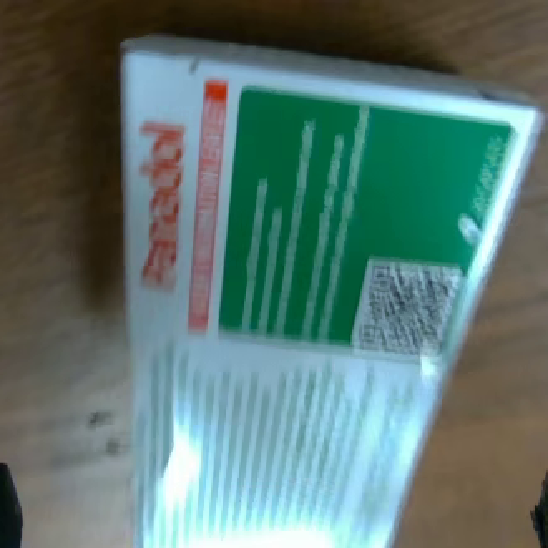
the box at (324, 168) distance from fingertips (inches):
2.3
